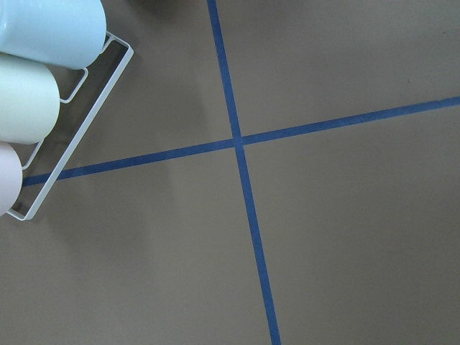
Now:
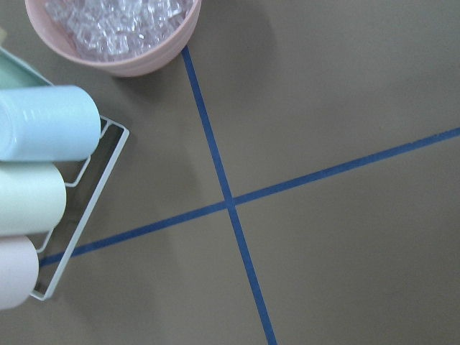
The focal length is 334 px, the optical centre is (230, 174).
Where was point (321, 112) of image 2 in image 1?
[348, 55]
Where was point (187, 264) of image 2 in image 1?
[184, 202]
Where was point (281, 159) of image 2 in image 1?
[298, 102]
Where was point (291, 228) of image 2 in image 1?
[300, 176]
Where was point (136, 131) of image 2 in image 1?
[141, 52]
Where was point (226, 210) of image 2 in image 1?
[233, 148]
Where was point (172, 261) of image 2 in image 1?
[168, 196]
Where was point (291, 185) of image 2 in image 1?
[305, 131]
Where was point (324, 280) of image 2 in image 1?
[327, 233]
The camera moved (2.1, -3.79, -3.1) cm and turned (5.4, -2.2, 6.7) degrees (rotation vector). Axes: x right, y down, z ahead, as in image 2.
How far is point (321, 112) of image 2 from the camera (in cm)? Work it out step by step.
Match in image 1: (348, 55)
Lens distortion: small
Corrected for the turn = (348, 55) rotated by (-5.4, 2.2, -6.7) degrees = (346, 75)
Disparity in y = 75 - 112 = -37 px
Pixels from centre = 75 - 174 = -99 px
Depth = (focal length · move down - pixels from centre · move ahead) / disparity = (334 · (-3.79) - (-99) · (-3.1)) / (-37) = (-1265.86 - 306.9) / (-37) = -1572.76 / (-37) = 42.5 cm
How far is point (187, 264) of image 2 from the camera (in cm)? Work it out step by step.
Match in image 1: (184, 202)
Lens distortion: small
Corrected for the turn = (184, 202) rotated by (-5.4, 2.2, -6.7) degrees = (202, 238)
Disparity in y = 238 - 264 = -26 px
Pixels from centre = 238 - 174 = 64 px
Depth = (focal length · move down - pixels from centre · move ahead) / disparity = (334 · (-3.79) - 64 · (-3.1)) / (-26) = (-1265.86 - (-198.4)) / (-26) = -1067.46 / (-26) = 41.1 cm
